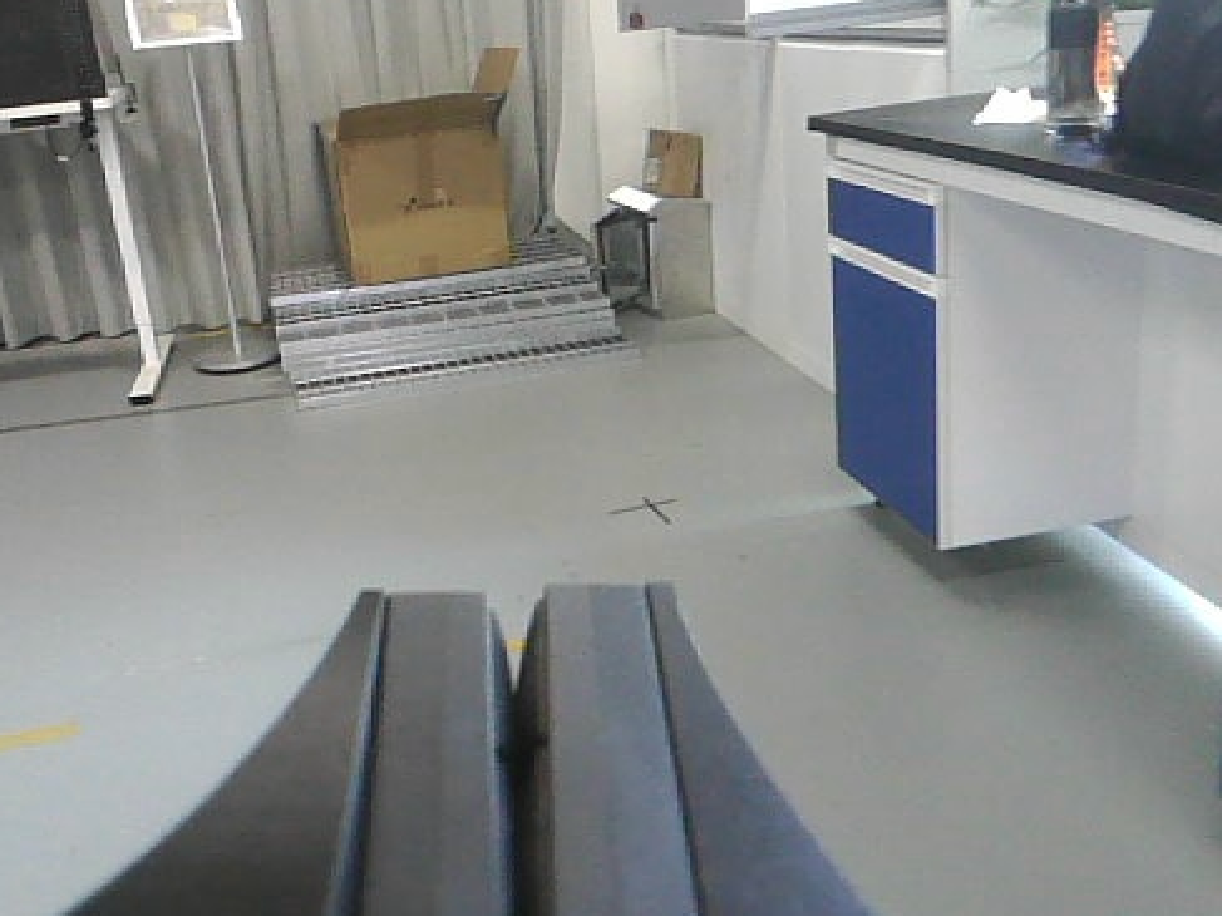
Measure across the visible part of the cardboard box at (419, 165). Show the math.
Physical size ≈ 50.0 cm
Opposite edges: (334, 165), (503, 165)
Size in the image = 503 - 334 = 169 px
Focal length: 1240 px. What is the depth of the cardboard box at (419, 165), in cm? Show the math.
Depth = focal length × physical size / size in the image = 1240 × 50.0 / 169 = 366.9 cm
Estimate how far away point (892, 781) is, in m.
1.615
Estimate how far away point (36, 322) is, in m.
4.118
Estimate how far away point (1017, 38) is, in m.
2.269
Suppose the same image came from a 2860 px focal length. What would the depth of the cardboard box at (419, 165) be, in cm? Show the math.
Depth = focal length × physical size / size in the image = 2860 × 50.0 / 169 = 846.2 cm
